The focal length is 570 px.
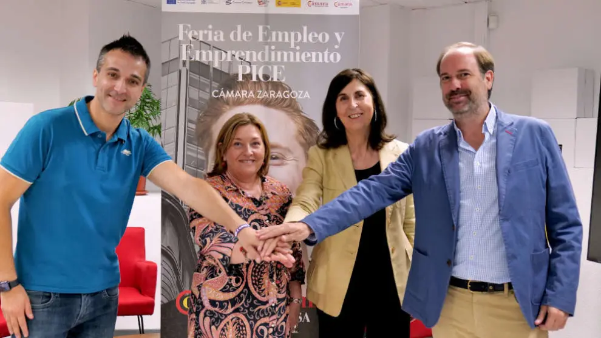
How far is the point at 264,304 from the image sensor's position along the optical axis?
98.2 inches

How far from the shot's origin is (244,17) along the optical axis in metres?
2.95

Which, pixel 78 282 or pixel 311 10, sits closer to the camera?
pixel 78 282

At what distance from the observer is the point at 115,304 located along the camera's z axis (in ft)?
7.65

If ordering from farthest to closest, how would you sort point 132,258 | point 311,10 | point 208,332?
point 132,258 → point 311,10 → point 208,332

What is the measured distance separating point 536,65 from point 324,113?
16.0ft

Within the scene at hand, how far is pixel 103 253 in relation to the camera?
2.23 m

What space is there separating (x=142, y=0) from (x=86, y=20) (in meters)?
0.73

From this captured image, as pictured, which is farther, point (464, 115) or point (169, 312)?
point (169, 312)

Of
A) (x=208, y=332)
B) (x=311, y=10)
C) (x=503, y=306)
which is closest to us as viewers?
(x=503, y=306)

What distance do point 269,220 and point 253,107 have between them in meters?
0.66

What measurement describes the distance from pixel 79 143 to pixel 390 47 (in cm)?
586

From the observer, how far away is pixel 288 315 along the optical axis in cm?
262

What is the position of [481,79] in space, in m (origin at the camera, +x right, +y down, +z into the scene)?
(0.70, -0.35, 2.22)

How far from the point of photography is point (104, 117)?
2246mm

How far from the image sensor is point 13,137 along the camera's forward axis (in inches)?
184

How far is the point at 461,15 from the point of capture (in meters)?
7.40

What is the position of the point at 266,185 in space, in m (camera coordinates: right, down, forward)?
(-0.16, 0.08, 2.69)

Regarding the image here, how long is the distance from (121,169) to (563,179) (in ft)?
5.48

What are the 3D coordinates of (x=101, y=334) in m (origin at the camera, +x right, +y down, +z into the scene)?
(-0.79, 0.65, 2.27)

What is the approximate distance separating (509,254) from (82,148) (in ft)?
5.33

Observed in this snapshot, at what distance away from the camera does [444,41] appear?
24.7ft
